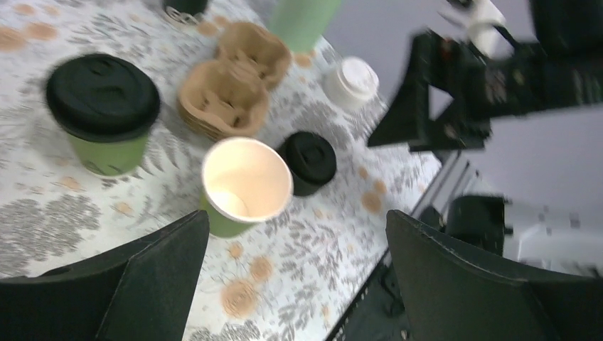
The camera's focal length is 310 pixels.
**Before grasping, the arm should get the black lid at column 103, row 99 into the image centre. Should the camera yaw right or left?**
Left.

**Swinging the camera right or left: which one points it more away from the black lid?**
Right.

